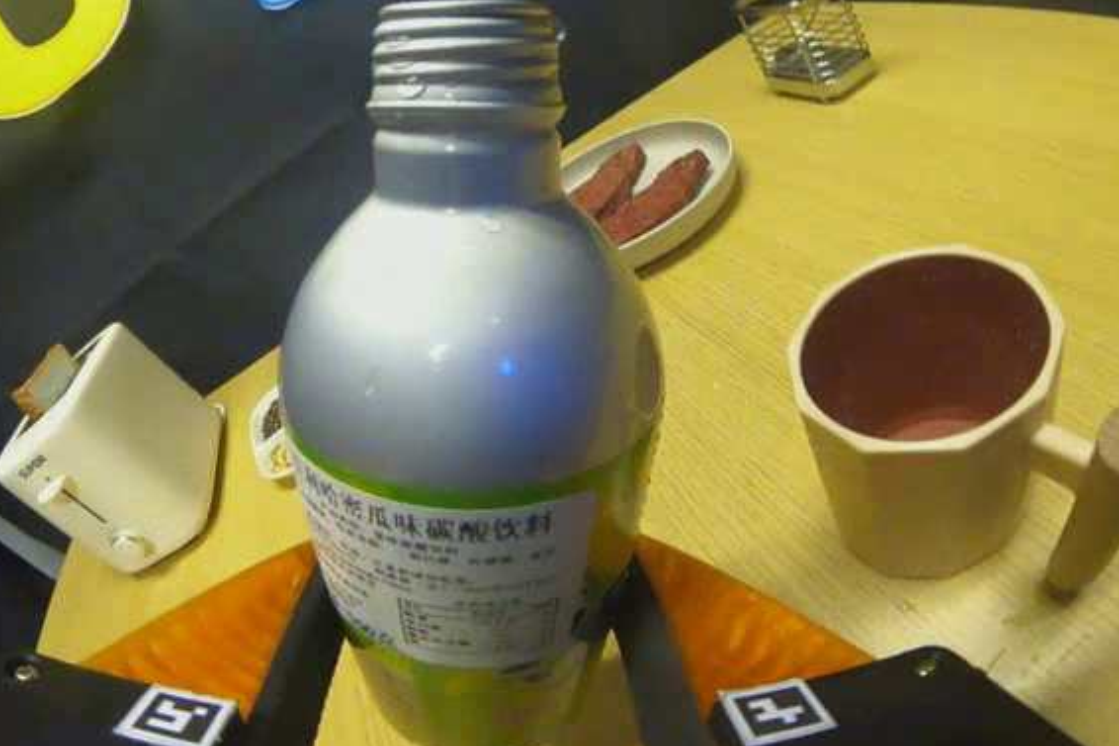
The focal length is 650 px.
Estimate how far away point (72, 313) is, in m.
0.68
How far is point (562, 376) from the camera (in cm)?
8.4
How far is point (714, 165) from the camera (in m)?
0.46
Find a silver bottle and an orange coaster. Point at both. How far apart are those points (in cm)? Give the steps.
Silver bottle: at (471, 345), depth ≈ 8.2 cm
Orange coaster: at (758, 632), depth ≈ 9.2 cm
Offset in the image plane ≈ 8.0 cm
Depth offset = 9.2 - 8.2 = 1.0 cm
Distance = sqrt(offset in the image plane^2 + depth offset^2) = sqrt(8.0^2 + 1.0^2) = 8.1 cm
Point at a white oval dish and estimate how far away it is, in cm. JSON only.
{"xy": [655, 186], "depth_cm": 45.4}
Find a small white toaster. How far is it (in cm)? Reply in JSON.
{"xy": [111, 448], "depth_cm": 39.9}
